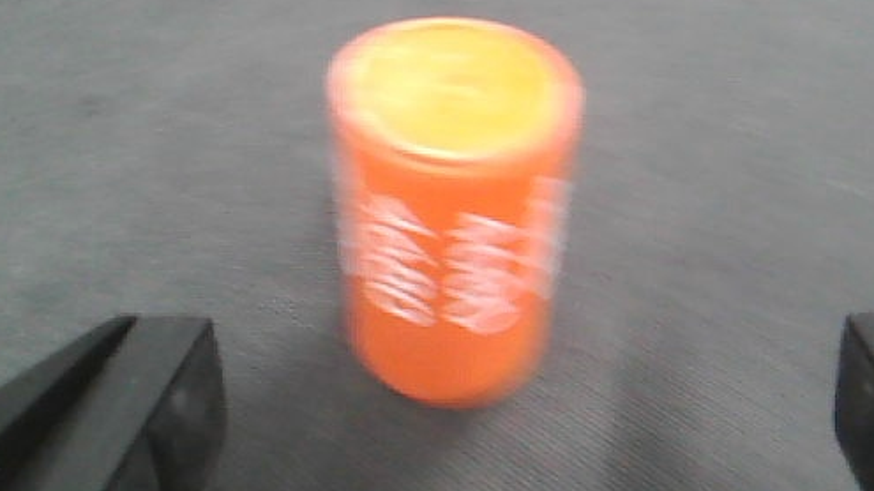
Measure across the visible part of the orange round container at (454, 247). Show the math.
Physical size: about 8.7 cm
Edge pixels: (454, 18), (454, 405)
Size in the image = 405 - 18 = 387 px
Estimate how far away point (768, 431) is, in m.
0.210
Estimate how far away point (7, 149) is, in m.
0.242
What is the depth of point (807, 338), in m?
0.232
